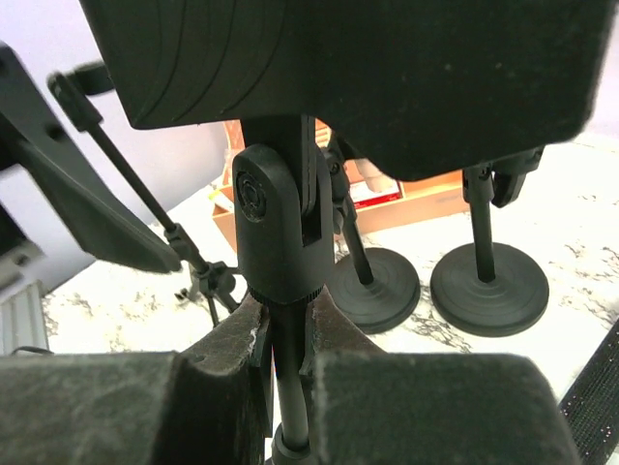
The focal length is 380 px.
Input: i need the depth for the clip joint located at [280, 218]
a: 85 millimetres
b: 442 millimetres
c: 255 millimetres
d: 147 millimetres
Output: a
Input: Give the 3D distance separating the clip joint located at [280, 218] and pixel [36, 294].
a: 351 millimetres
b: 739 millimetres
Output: b
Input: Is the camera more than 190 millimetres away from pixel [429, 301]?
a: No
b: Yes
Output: b
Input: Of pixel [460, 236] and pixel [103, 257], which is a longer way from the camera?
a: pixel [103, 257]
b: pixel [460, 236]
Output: b
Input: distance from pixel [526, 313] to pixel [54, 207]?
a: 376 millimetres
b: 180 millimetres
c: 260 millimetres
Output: a
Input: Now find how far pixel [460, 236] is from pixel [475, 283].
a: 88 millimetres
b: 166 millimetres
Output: a
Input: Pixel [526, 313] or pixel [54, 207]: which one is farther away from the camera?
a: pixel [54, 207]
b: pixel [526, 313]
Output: b
